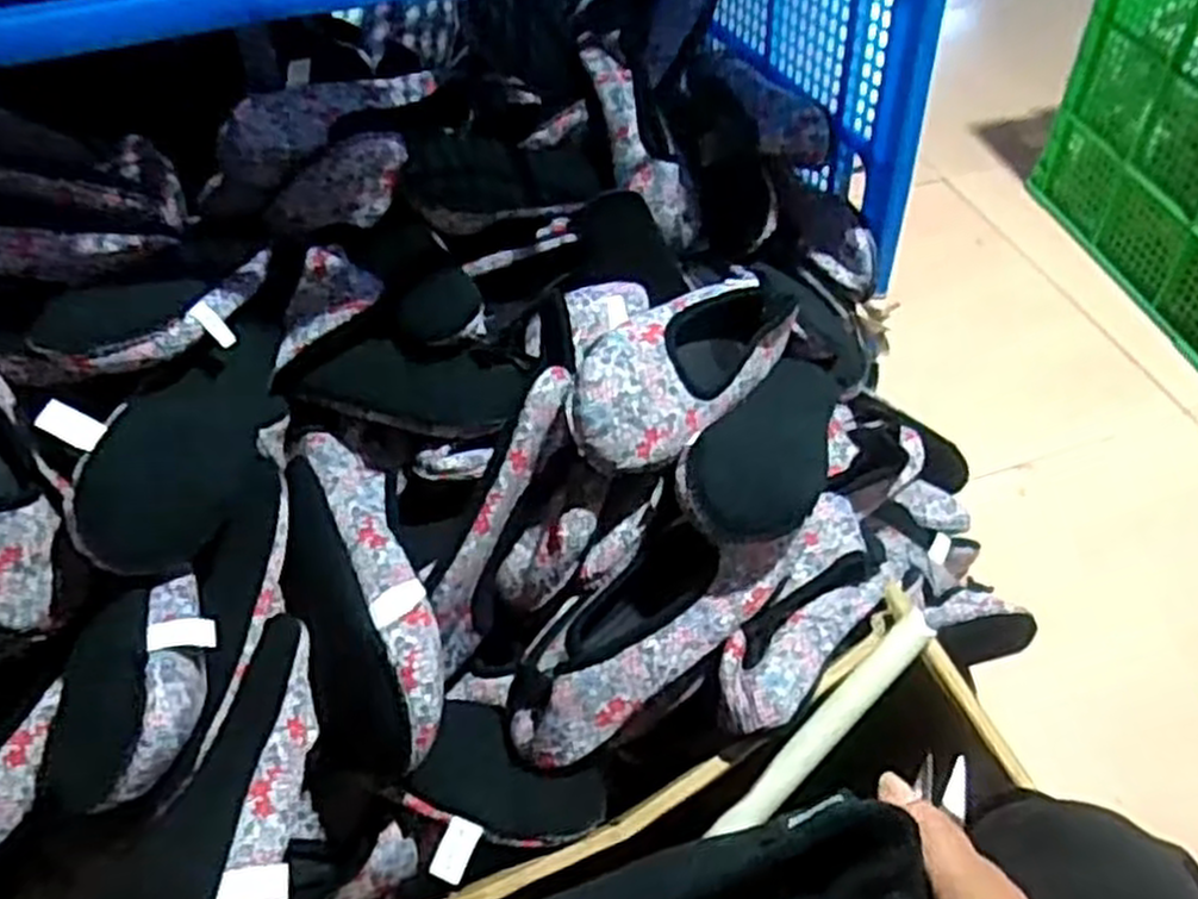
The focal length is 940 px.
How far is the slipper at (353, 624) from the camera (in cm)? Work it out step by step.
Edge pixels: (309, 431), (406, 774)
True span across the view ≈ 25.0 cm
Span in the image = √((406 − 309)² + (774 − 431)²) = 356 px
Depth = focal length × true span / span in the image = 940 × 25.0 / 356 = 66.0 cm
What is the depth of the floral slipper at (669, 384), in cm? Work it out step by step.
Edge pixels: (585, 456), (770, 289)
True span across the view ≈ 18.5 cm
Span in the image = √((770 − 585)² + (456 − 289)²) = 249 px
Depth = focal length × true span / span in the image = 940 × 18.5 / 249 = 69.8 cm
